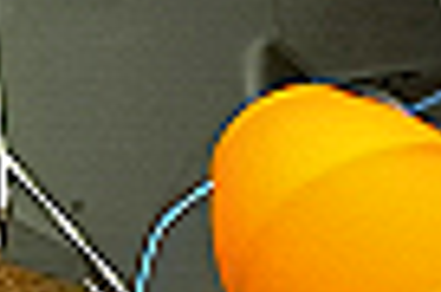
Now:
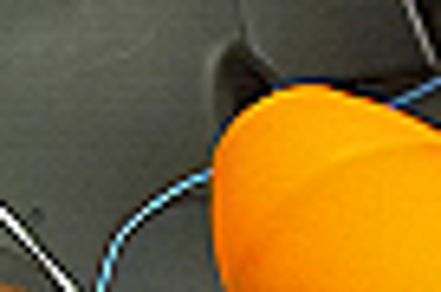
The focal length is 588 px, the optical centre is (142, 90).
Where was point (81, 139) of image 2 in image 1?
[122, 132]
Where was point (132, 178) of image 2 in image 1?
[171, 172]
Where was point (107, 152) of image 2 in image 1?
[147, 145]
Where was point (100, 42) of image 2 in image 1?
[140, 36]
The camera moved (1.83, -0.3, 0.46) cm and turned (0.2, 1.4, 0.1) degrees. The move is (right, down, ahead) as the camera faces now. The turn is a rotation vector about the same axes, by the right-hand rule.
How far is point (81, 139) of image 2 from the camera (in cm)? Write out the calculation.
Same point in image 1: (122, 132)
Lens distortion: small
With the camera's turn undone = (122, 132) rotated by (-0.2, -1.4, -0.1) degrees = (108, 134)
Parallax in x = 108 - 81 = 27 px
Pixels from centre = 108 - 142 = -34 px
Depth = (focal length * move right - pixels from centre * move ahead) / parallax = (588 * 1.83 - (-34) * 0.46) / 27 = (1076.04 - (-15.64)) / 27 = 1091.68 / 27 = 40.4 cm
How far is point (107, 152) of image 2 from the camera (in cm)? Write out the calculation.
Same point in image 1: (147, 145)
Lens distortion: small
With the camera's turn undone = (147, 145) rotated by (-0.2, -1.4, -0.1) degrees = (133, 147)
Parallax in x = 133 - 107 = 26 px
Pixels from centre = 133 - 142 = -9 px
Depth = (focal length * move right - pixels from centre * move ahead) / parallax = (588 * 1.83 - (-9) * 0.46) / 26 = (1076.04 - (-4.14)) / 26 = 1080.18 / 26 = 41.5 cm
